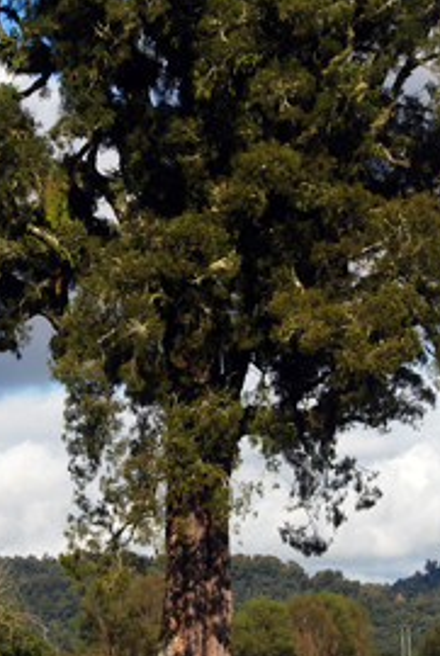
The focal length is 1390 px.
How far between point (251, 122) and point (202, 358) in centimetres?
529

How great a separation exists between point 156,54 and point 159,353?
23.9 ft

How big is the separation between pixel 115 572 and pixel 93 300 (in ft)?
19.3

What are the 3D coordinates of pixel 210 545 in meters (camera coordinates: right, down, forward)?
(-0.23, 5.01, 31.88)

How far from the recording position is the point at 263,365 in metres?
31.6

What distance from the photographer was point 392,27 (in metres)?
32.9

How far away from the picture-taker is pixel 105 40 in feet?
103

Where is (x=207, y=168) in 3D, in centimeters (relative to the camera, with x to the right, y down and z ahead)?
(-28, -355, 3101)

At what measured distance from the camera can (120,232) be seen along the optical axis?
104 feet

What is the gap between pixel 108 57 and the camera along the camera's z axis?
31.2m

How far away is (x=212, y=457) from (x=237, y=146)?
23.1 feet

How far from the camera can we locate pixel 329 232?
101 feet

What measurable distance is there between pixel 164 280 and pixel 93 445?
3828 millimetres

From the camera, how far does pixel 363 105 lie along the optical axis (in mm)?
31905

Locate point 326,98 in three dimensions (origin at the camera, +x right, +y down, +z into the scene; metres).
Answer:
(2.32, -5.02, 30.63)

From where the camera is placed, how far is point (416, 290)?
30416 mm

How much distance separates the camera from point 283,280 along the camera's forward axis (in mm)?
29778

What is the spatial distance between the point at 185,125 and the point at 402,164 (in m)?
6.27
